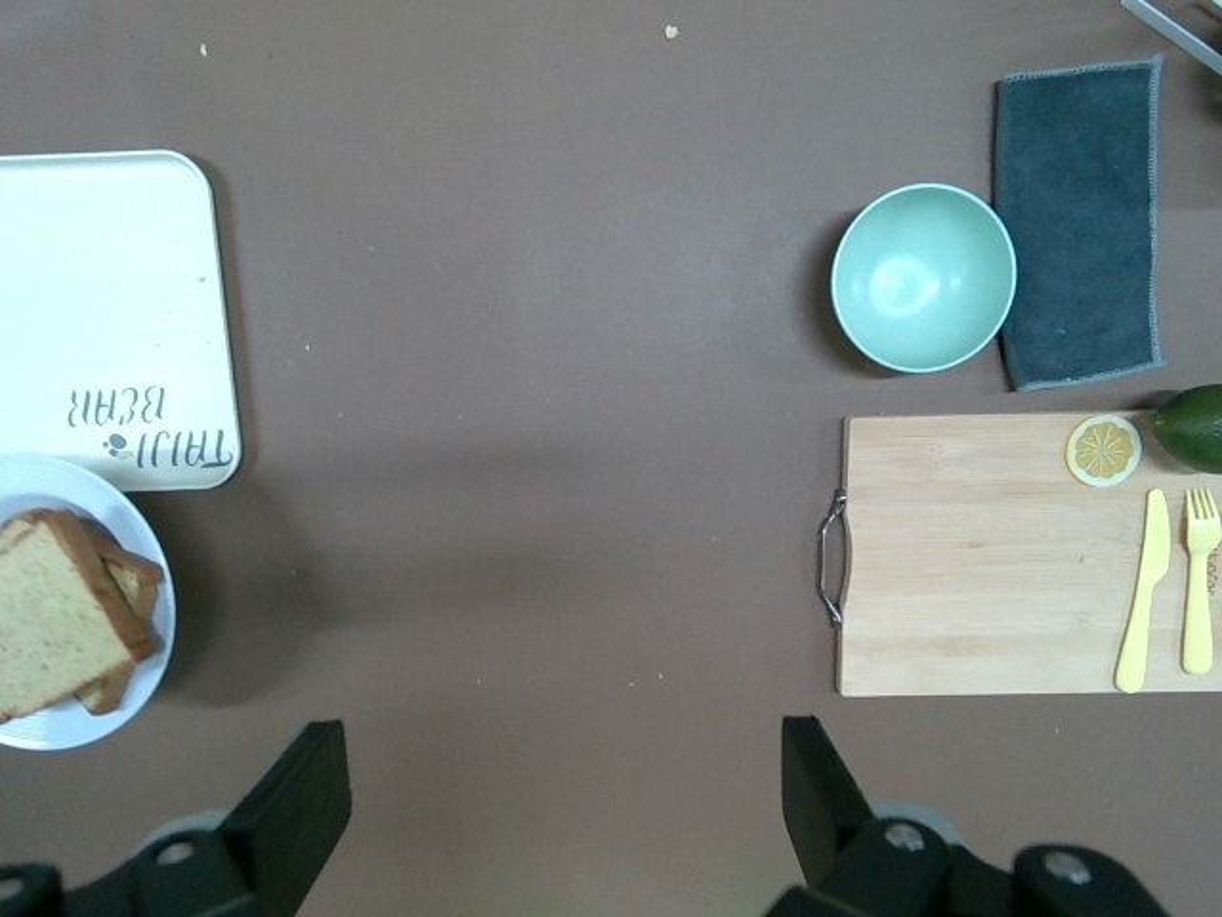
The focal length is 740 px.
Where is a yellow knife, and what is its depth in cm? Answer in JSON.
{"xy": [1156, 545], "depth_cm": 59.8}
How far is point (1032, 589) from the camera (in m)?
0.606
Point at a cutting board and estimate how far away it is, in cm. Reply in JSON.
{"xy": [995, 564], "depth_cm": 60.3}
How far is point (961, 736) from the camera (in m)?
0.635
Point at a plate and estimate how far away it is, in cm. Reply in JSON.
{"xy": [35, 482], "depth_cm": 57.3}
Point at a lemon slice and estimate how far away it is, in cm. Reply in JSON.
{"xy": [1104, 444], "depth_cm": 58.5}
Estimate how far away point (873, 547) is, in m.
0.603
